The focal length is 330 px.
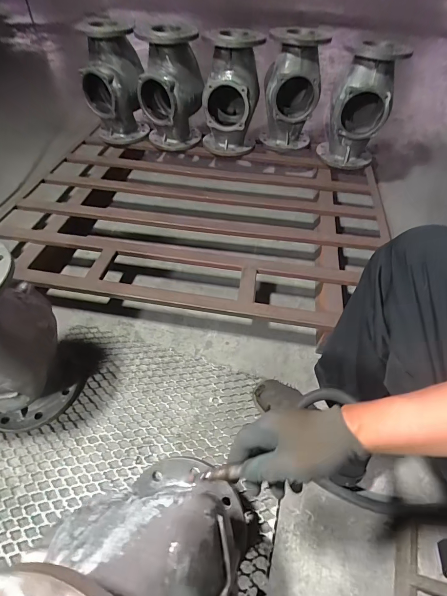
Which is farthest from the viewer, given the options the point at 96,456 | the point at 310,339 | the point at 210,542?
the point at 310,339

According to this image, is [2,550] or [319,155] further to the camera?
[319,155]

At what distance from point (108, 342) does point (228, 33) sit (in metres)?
1.03

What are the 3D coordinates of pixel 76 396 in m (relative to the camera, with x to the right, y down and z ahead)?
(-0.346, 0.231, 0.772)

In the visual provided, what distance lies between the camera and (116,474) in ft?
2.17

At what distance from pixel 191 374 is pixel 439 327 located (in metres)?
0.55

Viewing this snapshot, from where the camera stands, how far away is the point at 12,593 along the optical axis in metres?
0.24

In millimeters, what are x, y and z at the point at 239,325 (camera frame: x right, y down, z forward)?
(46, 78, 927)

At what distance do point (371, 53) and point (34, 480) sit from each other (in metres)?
1.43

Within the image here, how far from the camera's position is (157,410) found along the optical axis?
752 mm

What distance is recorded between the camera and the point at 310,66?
1.16m

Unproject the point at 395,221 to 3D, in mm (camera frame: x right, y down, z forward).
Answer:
(736, -329, 1404)

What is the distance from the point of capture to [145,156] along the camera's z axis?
1423 mm

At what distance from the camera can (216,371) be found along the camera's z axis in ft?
2.69

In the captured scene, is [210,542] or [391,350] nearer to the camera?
[210,542]

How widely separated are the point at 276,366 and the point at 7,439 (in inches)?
24.57

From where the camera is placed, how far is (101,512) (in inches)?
15.58

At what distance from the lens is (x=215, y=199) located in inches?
45.45

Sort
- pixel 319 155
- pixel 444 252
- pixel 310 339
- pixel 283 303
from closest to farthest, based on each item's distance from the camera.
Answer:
pixel 444 252
pixel 310 339
pixel 283 303
pixel 319 155

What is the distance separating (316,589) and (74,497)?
1.531 ft

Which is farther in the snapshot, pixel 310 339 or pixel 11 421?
pixel 310 339

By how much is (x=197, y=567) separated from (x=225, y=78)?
1327 mm

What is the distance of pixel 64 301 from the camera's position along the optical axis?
95.3cm
